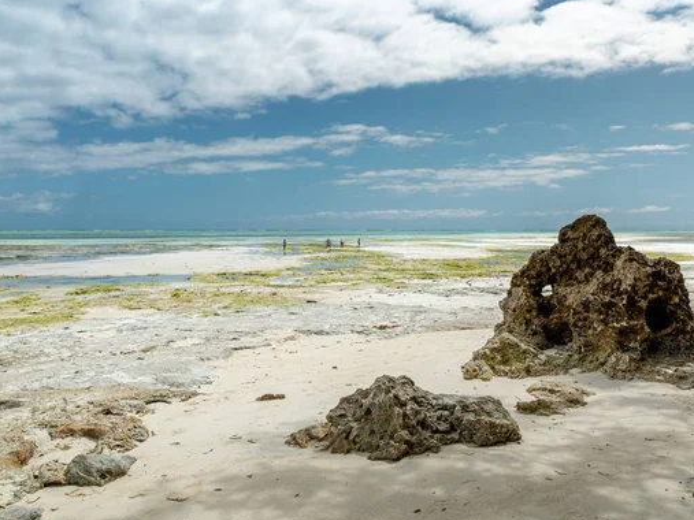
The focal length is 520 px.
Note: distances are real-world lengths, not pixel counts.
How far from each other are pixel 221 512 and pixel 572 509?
112 inches

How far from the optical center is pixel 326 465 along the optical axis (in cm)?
517

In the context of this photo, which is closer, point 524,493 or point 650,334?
point 524,493

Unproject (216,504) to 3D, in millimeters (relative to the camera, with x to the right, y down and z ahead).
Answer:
(-1144, 2151, 4571)

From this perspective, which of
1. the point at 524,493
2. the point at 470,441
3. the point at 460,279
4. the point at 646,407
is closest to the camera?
the point at 524,493

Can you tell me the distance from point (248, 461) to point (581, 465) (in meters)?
3.27

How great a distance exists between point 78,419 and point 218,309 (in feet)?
36.4

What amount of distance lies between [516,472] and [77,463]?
437 centimetres

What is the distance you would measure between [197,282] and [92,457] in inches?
905

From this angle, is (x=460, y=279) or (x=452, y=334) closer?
(x=452, y=334)

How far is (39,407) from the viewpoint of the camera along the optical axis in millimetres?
7808

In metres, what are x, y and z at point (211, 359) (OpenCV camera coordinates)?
(-2.89, 2.12, 11.10)

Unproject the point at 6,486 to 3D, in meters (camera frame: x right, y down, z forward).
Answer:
(-3.48, 2.32, 5.29)

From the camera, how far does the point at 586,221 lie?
9.58 m

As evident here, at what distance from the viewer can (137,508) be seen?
182 inches

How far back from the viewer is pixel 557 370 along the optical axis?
841 cm

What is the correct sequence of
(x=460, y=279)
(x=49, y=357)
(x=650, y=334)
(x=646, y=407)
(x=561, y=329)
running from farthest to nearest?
(x=460, y=279) → (x=49, y=357) → (x=561, y=329) → (x=650, y=334) → (x=646, y=407)

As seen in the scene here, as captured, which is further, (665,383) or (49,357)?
(49,357)

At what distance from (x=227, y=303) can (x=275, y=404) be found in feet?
41.2

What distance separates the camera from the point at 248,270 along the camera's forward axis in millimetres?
35374

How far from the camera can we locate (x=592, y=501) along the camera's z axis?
412 centimetres

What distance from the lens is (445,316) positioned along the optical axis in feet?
53.7

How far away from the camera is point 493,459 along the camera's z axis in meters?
5.03
